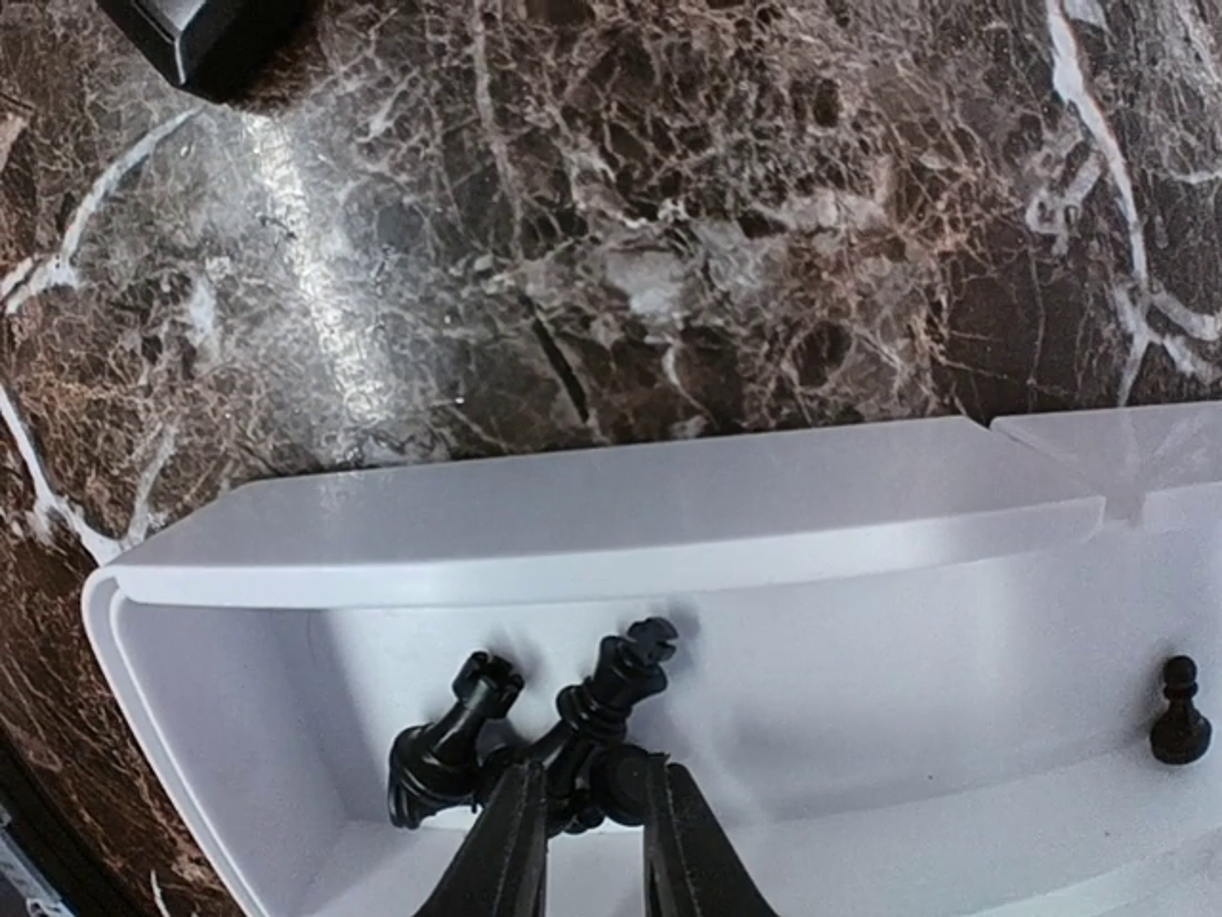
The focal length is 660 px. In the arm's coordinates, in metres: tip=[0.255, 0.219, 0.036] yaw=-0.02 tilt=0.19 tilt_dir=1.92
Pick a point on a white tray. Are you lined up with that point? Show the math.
White tray: at (930, 612)
Going straight down, the gripper lands at: (601, 739)
Offset right in the picture ≈ 0.058 m
Offset up in the picture ≈ 0.021 m
Picture right, in the arm's axes = (cos(yaw), sin(yaw)) = (cos(-0.02), sin(-0.02)) = (1.000, -0.020)
Picture up, in the arm's axes = (-sin(yaw), cos(yaw)) = (0.020, 1.000)
Move = offset right × picture right + offset up × picture up = 0.058 × (1.000, -0.020) + 0.021 × (0.020, 1.000) = (0.058, 0.020) m
New position = tip + move = (0.255, 0.219) + (0.058, 0.020) = (0.313, 0.239) m
Length of the move = √(0.058² + 0.020²) = 0.061 m
Lined up (within 0.02 m)? 0.061 ≥ 0.02, so no
